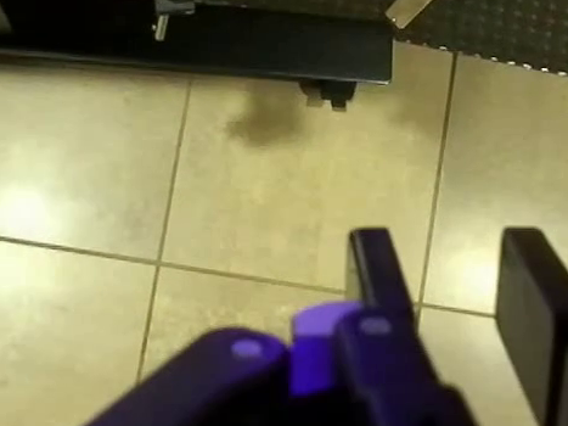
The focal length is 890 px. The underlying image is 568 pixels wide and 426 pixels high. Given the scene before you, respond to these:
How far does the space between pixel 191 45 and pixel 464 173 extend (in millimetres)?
417

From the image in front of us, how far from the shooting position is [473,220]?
4.055 feet

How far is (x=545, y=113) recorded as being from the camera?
1.27 meters

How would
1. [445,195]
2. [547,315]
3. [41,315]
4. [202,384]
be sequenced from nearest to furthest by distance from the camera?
[202,384]
[547,315]
[41,315]
[445,195]

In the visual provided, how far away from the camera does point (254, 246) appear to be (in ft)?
3.87

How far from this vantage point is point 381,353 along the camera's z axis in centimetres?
12.1

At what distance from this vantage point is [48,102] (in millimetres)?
1147

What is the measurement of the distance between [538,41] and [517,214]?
0.25 meters

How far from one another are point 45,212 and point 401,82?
1.673 ft

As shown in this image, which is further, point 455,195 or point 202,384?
point 455,195

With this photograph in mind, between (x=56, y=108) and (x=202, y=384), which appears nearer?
(x=202, y=384)

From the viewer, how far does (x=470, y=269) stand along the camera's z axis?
1.23m

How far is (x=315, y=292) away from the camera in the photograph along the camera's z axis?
3.907ft

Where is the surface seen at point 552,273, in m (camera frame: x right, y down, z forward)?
(0.045, 0.010, 0.148)

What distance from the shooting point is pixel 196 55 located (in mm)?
1110

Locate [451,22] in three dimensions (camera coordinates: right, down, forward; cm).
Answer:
(23.6, -26.8, 124.8)

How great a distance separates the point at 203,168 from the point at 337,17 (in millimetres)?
262

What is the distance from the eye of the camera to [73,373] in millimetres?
1126

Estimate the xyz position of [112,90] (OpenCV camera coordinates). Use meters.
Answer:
(-0.223, -0.160, 1.163)

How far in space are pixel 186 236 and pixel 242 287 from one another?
9.9cm

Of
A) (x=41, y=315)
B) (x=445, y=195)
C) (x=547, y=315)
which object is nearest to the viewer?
(x=547, y=315)

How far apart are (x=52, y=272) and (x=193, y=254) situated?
17.9 cm
